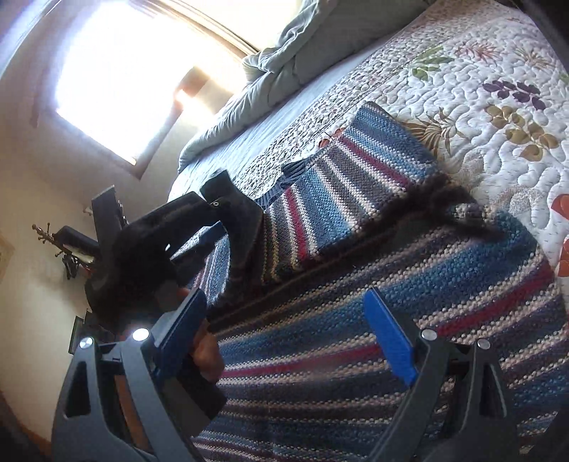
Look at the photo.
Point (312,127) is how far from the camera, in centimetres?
Its depth is about 38.5 centimetres.

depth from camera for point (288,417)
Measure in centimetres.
13.6 centimetres from the camera.

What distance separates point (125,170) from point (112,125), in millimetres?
Close to 550 millimetres.

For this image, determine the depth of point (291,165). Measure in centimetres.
Around 34.2 centimetres.

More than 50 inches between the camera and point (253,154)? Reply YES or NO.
NO

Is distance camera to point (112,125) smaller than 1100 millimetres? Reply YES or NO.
NO

